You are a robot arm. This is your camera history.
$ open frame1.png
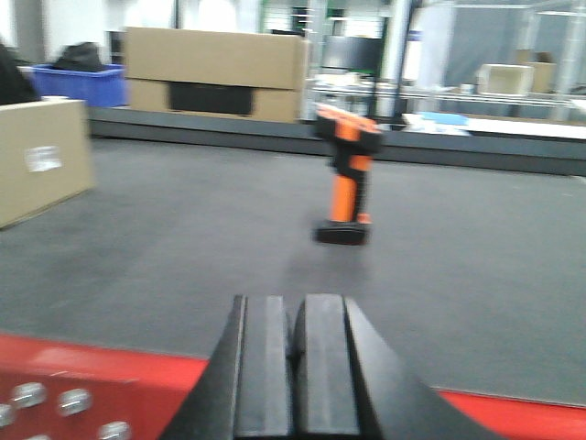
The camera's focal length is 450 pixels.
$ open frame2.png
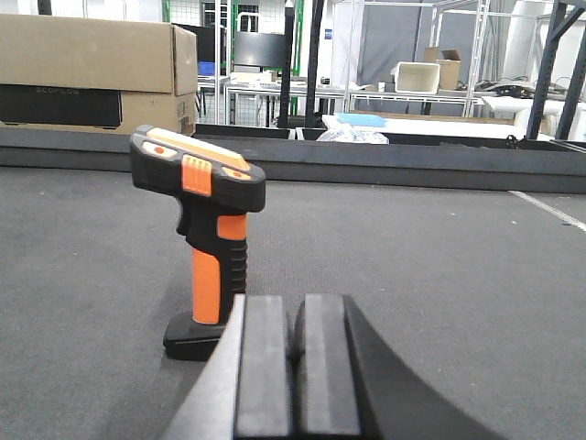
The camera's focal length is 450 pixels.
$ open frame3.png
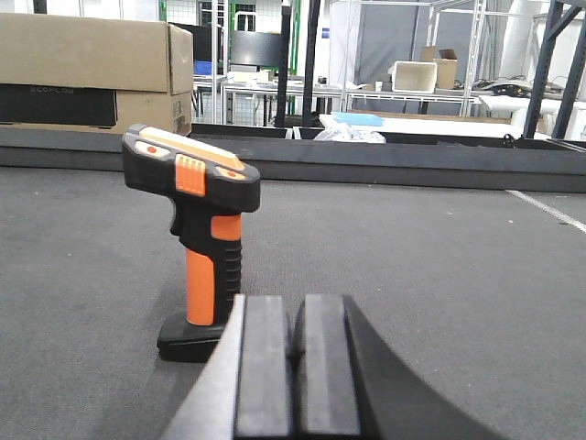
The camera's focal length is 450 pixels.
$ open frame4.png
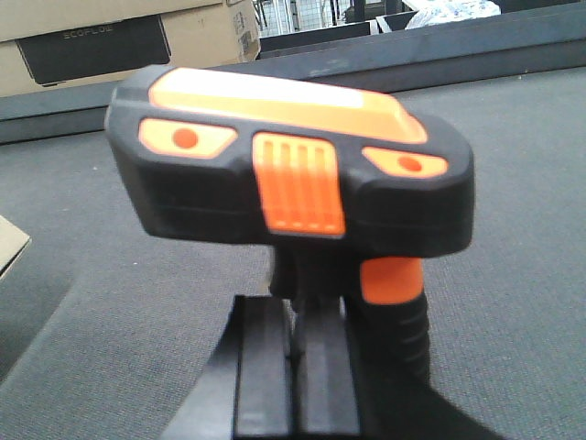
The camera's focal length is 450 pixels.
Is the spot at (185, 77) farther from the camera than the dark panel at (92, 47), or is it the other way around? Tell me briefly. The more distant is the dark panel at (92, 47).
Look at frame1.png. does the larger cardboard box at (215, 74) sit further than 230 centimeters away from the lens no
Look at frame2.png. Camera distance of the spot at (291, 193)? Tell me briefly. The camera is 86.5 centimeters from the spot at (291, 193).
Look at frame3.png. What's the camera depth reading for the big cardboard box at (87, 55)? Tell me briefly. That's 86.3 centimeters.
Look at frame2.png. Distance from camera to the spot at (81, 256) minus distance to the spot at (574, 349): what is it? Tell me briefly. 13.2 centimeters more distance.
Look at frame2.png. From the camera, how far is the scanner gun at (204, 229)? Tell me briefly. I'd estimate 34.8 centimeters.
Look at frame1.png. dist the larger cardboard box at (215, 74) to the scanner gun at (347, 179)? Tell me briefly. Just about 74.4 centimeters.
